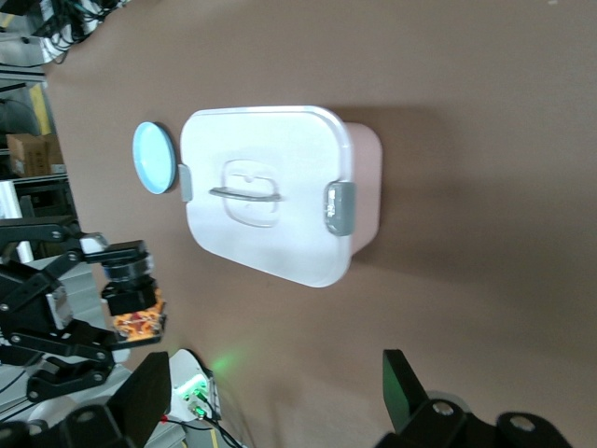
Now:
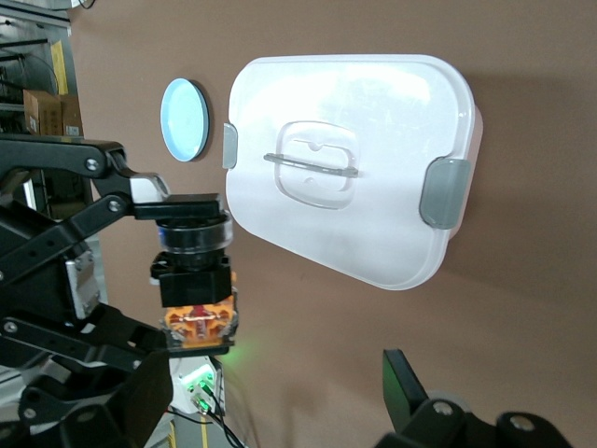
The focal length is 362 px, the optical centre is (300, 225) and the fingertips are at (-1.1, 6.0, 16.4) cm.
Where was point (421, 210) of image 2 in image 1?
[326, 223]
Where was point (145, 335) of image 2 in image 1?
[105, 338]
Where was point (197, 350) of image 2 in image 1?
[138, 342]
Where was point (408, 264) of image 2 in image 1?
[324, 265]
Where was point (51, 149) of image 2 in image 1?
[29, 229]
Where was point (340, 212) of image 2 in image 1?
[273, 229]
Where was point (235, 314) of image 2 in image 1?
[160, 316]
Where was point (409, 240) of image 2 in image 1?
[322, 246]
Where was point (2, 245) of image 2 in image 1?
[6, 288]
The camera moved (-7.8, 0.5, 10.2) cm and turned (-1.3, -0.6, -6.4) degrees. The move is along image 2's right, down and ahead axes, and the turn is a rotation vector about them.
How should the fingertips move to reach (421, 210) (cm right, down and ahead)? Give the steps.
Same point in image 1: (326, 223)
Lens distortion: small
Without the rotation = (326, 223) rotated by (1.3, 0.6, 6.4) degrees = (330, 218)
Shift in x = 330 - 421 = -91 px
Pixels from centre = 330 - 300 = 30 px
Depth = (focal length * move right - pixels from centre * move ahead) / shift = (362 * (-7.8) - 30 * 10.2) / (-91) = (-2823.6 - 306) / (-91) = -3129.6 / (-91) = 34.4 cm
Right of the camera = (x - centre x) * depth / focal length = (421 - 300) * 34.4 / 362 = 11.5 cm
Down from the camera = (y - centre y) * depth / focal length = (210 - 225) * 34.4 / 362 = -1.4 cm
Offset = (right, down, depth) - fingertips = (11.5, -1.4, 34.4) - (-1.1, 6.0, 16.4) = (12.6, -7.4, 18.0) cm
Between the fingers? no
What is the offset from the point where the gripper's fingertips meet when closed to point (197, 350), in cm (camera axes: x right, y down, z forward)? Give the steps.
Same point in image 1: (138, 342)
Lens distortion: small
Without the rotation = (138, 342) rotated by (1.3, 0.6, 6.4) degrees = (132, 314)
Shift in x = 132 - 197 = -65 px
Pixels from centre = 132 - 300 = -168 px
Depth = (focal length * move right - pixels from centre * move ahead) / shift = (362 * (-7.8) - (-168) * 10.2) / (-65) = (-2823.6 - (-1713.6)) / (-65) = -1110 / (-65) = 17.1 cm
Right of the camera = (x - centre x) * depth / focal length = (197 - 300) * 17.1 / 362 = -4.9 cm
Down from the camera = (y - centre y) * depth / focal length = (350 - 225) * 17.1 / 362 = 5.9 cm
Offset = (right, down, depth) - fingertips = (-4.9, 5.9, 17.1) - (-1.1, 6.0, 16.4) = (-3.8, -0.1, 0.7) cm
Between the fingers? maybe
